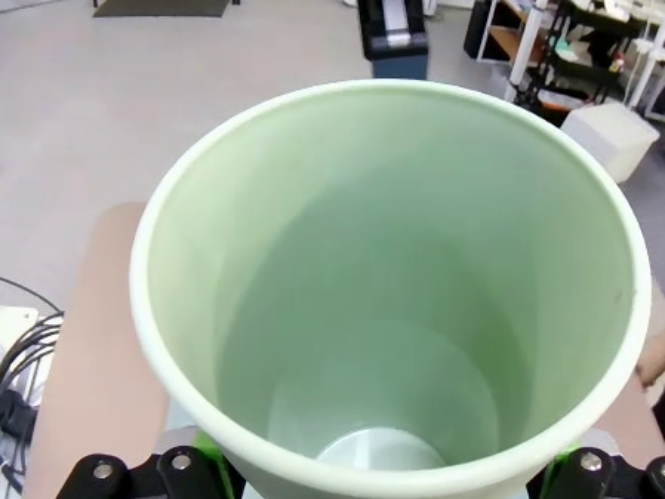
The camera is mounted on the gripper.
Relative to the camera, the spot at 182,490 sits at a depth of 0.1 meters.
Behind the cup located at 387,290, at a greater camera distance, sits the spot at 196,0, by 3.1 meters.
In this image, the depth of the spot at 317,79 is roughly 2.6 meters.
In this image, the depth of the spot at 528,48 is roughly 2.5 meters.
For the spot at 267,256 versus the spot at 188,42, closer to the camera is the spot at 267,256.
